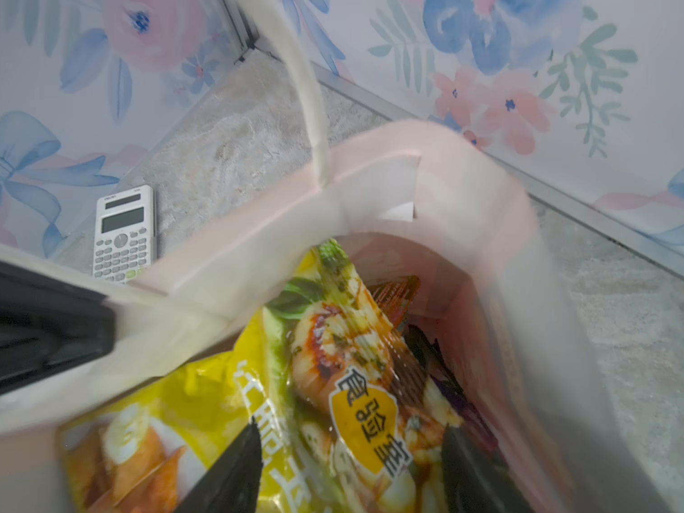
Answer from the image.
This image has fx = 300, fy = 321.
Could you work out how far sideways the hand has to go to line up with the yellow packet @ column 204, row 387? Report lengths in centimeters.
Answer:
5.6 left
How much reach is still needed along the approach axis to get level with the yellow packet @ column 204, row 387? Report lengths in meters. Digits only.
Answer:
0.025
